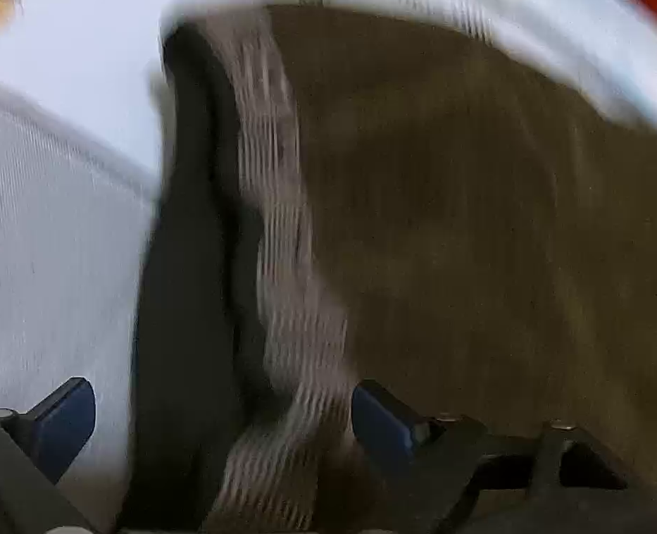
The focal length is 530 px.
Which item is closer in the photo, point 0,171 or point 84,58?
point 0,171

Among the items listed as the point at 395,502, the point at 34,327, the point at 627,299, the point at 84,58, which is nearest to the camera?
the point at 395,502

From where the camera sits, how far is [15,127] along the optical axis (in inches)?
7.79

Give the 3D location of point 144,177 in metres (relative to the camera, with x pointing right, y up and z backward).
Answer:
(-0.078, 0.039, -0.213)

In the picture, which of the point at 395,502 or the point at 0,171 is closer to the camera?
the point at 395,502

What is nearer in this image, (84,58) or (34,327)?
(34,327)

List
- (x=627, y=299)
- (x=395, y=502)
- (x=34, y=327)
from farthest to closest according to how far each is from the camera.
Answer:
(x=627, y=299)
(x=34, y=327)
(x=395, y=502)

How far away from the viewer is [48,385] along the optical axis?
0.167 m

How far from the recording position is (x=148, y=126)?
0.224m

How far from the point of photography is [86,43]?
229 millimetres

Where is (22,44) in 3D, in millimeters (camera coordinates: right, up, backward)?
(-149, 114, -215)

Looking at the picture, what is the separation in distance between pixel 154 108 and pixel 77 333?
0.369 feet

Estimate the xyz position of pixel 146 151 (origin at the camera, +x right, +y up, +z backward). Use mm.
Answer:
(-79, 52, -219)

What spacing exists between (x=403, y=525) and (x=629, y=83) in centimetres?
50.8

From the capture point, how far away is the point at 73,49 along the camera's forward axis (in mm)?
224

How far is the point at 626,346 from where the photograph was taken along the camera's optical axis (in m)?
0.271

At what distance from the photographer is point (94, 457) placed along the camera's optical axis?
0.158 m

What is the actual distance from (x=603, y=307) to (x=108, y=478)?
265 millimetres

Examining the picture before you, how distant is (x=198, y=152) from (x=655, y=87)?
500 millimetres

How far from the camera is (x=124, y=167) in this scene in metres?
0.211

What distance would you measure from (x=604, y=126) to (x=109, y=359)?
359 mm

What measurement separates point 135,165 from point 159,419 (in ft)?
0.364

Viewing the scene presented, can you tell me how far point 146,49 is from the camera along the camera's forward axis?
9.48 inches
